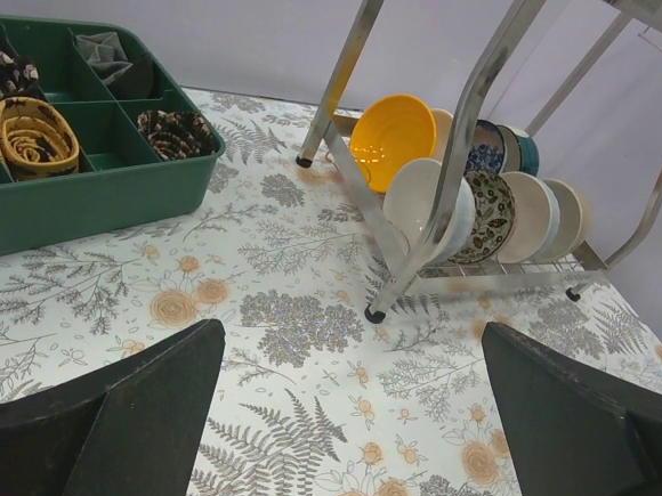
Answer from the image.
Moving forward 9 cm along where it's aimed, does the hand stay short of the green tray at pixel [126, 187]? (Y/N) Y.
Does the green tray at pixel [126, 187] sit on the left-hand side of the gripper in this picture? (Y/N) Y.
